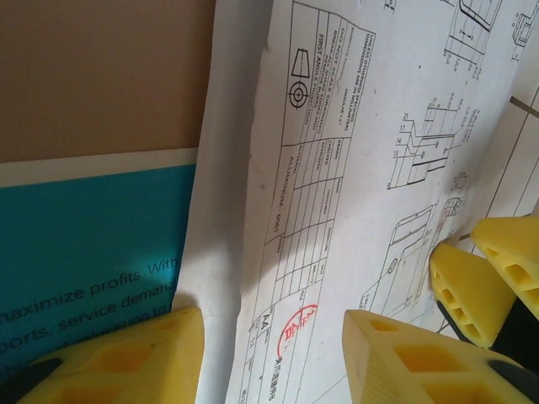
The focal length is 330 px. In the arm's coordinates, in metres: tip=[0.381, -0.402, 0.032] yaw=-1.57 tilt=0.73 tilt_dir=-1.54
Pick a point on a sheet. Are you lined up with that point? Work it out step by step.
Sheet: pixel (382, 96)
Spot straight below the gripper: (249, 305)
Gap right in the picture ~ 0.061 m
Gap up in the picture ~ 0.056 m
Picture right, in the arm's axes = (cos(yaw), sin(yaw)) = (cos(-1.57), sin(-1.57)) = (0.001, -1.000)
Picture up, in the arm's axes = (-sin(yaw), cos(yaw)) = (1.000, 0.001)
Move = gap right * picture right + gap up * picture up = 0.061 * (0.001, -1.000) + 0.056 * (1.000, 0.001) = (0.056, -0.061) m
Goal = tip + move = (0.381, -0.402) + (0.056, -0.061) = (0.437, -0.463) m
Distance to move = sqrt(0.056**2 + (-0.061)**2) = 0.083 m
Lined up (within 0.02 m)? 0.083 >= 0.02, so no
